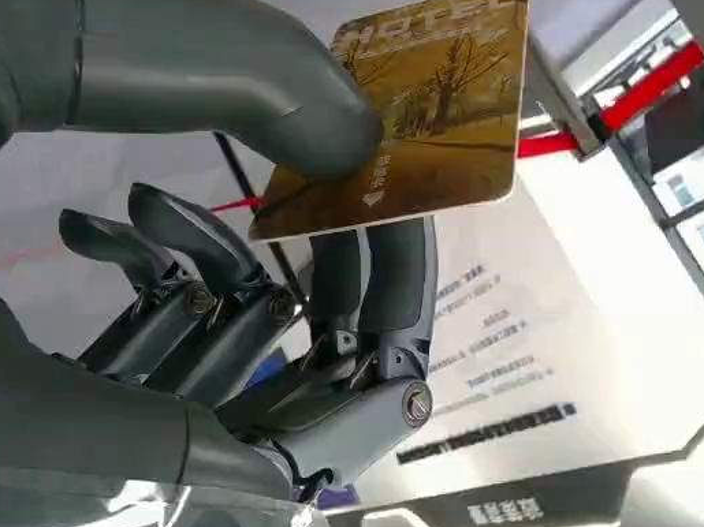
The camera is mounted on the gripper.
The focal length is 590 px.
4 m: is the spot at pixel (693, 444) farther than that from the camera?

No.

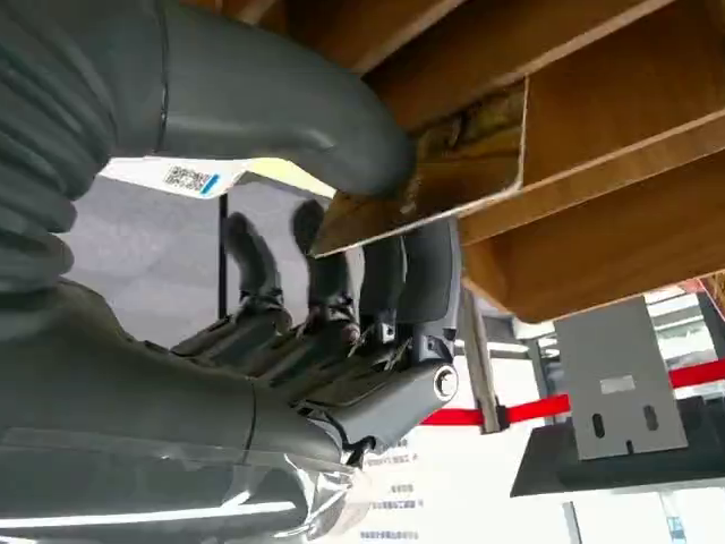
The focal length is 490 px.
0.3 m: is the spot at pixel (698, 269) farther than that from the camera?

No.

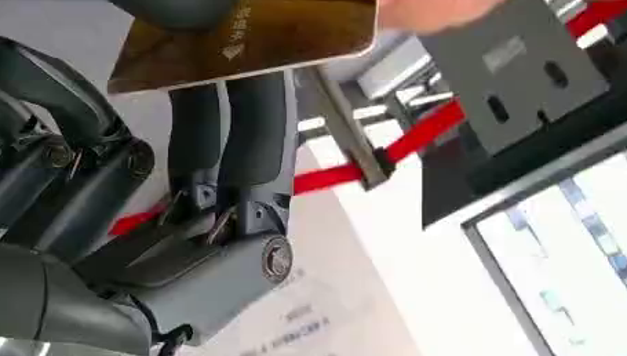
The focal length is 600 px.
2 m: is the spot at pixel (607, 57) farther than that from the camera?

No.

